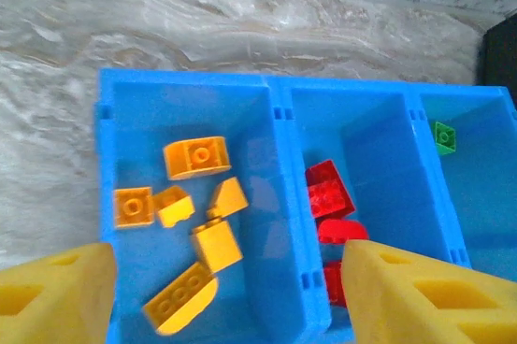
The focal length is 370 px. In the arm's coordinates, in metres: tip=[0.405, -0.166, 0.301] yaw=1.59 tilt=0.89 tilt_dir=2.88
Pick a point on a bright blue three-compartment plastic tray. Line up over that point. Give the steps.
Bright blue three-compartment plastic tray: pixel (283, 125)
Spot straight below the gripper: (130, 273)
Offset right in the picture ≈ 0.107 m
Offset up in the picture ≈ 0.117 m
Picture right, in the arm's axes = (cos(yaw), sin(yaw)) = (cos(1.59), sin(1.59)) = (-0.019, 1.000)
Picture up, in the arm's axes = (-sin(yaw), cos(yaw)) = (-1.000, -0.019)
Move = offset right * picture right + offset up * picture up = 0.107 * (-0.019, 1.000) + 0.117 * (-1.000, -0.019) = (-0.119, 0.105) m
Target = tip + move = (0.405, -0.166) + (-0.119, 0.105) = (0.286, -0.061) m
Length of the move = sqrt((-0.119)^2 + 0.105^2) = 0.159 m
Lined up already (within 0.02 m)? 0.159 >= 0.02, so no
